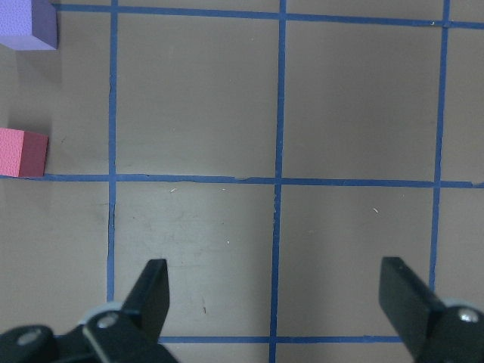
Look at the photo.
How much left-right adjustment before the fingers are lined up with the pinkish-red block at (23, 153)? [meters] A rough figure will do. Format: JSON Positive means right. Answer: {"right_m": -0.30}
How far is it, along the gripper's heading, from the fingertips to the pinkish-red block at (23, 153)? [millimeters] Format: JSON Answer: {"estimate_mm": 291}
